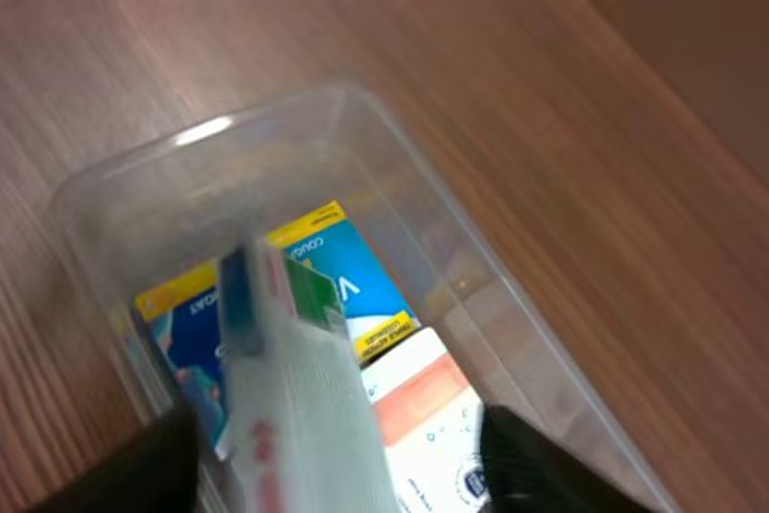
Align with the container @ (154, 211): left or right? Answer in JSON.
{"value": "left"}
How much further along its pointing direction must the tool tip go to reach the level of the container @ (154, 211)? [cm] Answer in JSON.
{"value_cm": 17.0}
